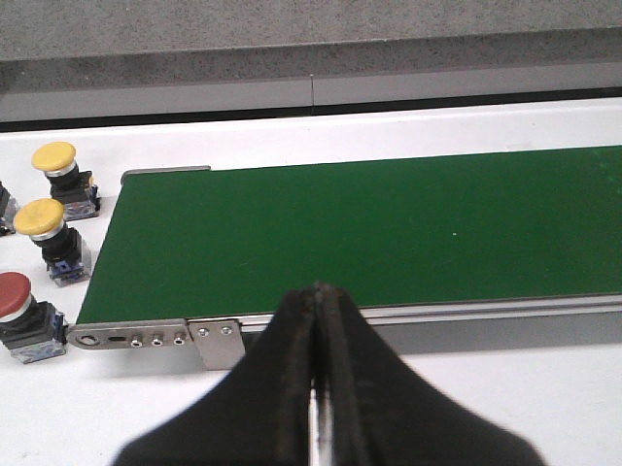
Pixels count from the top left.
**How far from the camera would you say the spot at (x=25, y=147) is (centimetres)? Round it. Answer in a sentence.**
The spot at (x=25, y=147) lies at roughly 56 centimetres from the camera.

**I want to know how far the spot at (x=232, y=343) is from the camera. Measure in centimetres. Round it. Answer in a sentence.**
The distance from the camera to the spot at (x=232, y=343) is 34 centimetres.

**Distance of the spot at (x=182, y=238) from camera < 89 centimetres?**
yes

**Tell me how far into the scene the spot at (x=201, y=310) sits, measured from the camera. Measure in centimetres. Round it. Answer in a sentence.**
The estimated depth of the spot at (x=201, y=310) from the camera is 33 centimetres.

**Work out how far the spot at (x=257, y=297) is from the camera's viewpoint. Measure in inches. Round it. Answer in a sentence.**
Looking through the camera, the spot at (x=257, y=297) is about 13 inches away.

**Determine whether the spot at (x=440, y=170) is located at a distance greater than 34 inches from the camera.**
no

